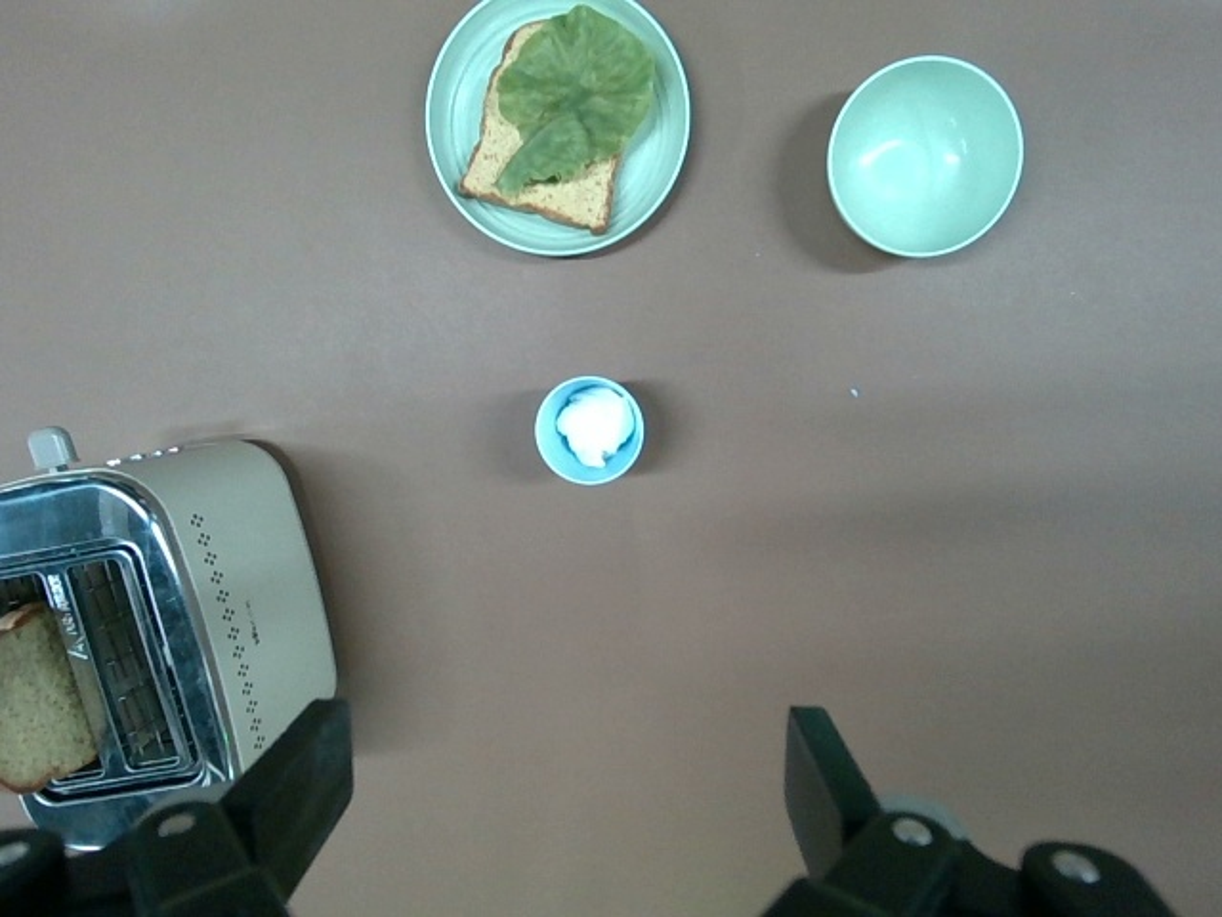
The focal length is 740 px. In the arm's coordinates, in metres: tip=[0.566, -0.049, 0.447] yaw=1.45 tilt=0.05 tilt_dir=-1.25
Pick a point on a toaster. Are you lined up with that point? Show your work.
Toaster: at (165, 640)
Going straight down, the gripper lands at: (631, 481)
Offset right in the image ~ -0.288 m
Offset up in the image ~ -0.073 m
Image right, in the arm's axes = (cos(yaw), sin(yaw)) = (cos(1.45), sin(1.45)) = (0.121, 0.993)
Image up, in the arm's axes = (-sin(yaw), cos(yaw)) = (-0.993, 0.121)
Move = offset right * image right + offset up * image up = -0.288 * (0.121, 0.993) + (-0.073) * (-0.993, 0.121) = (0.038, -0.295) m
New position = tip + move = (0.566, -0.049) + (0.038, -0.295) = (0.604, -0.344) m
Distance to move = sqrt(0.038**2 + (-0.295)**2) = 0.297 m
Lined up (within 0.02 m)? 0.297 >= 0.02, so no
